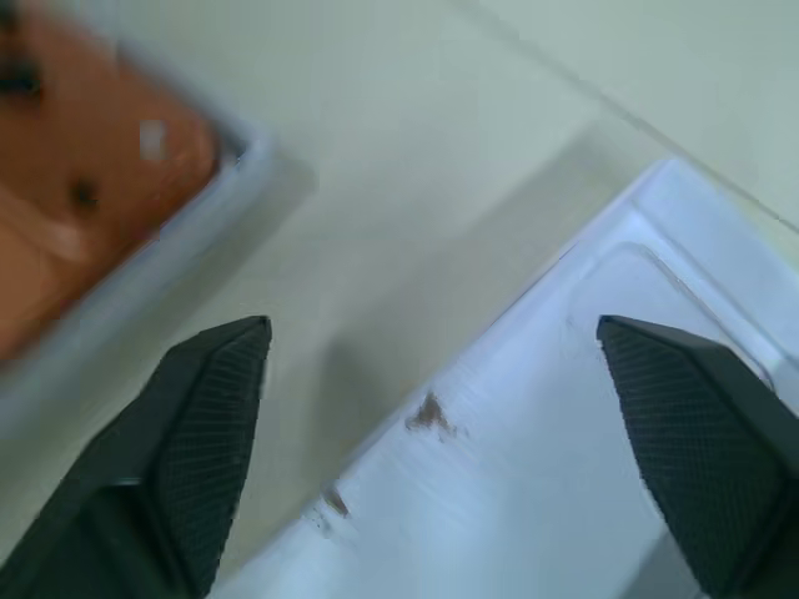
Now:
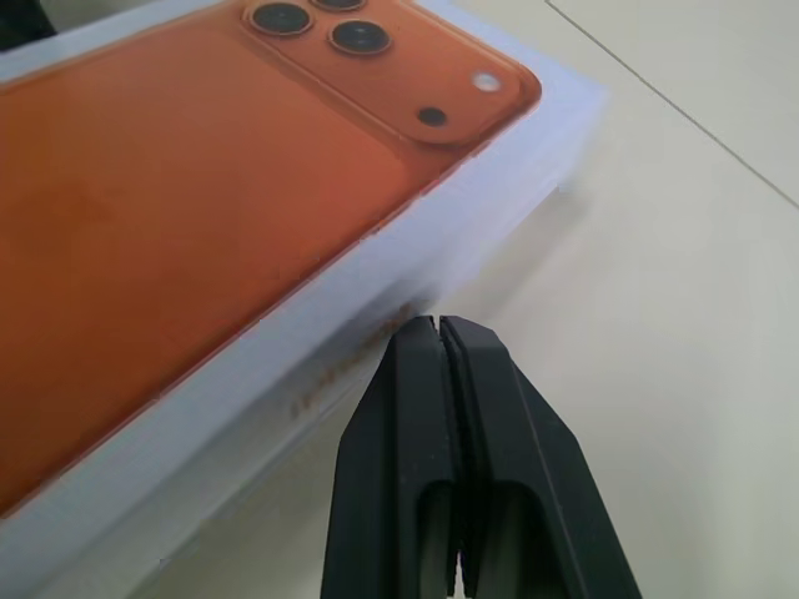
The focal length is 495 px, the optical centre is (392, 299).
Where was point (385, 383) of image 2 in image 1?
on the gripper
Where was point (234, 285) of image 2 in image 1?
out of view
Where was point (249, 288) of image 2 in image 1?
out of view
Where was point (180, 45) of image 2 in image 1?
out of view
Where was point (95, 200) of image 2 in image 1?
out of view
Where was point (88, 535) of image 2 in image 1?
out of view
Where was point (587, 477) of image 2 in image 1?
on the gripper
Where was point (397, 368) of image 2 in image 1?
on the gripper
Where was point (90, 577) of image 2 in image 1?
out of view
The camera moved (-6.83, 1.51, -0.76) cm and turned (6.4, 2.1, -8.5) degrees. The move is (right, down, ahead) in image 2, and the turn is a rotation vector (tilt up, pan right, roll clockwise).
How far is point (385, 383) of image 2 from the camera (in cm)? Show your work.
Match in image 1: it moves with the camera, so can't triangulate
Depth by eye ~ 7.2 cm
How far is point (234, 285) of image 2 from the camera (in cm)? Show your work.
Match in image 1: out of view, so can't triangulate
Depth by eye ~ 8.2 cm
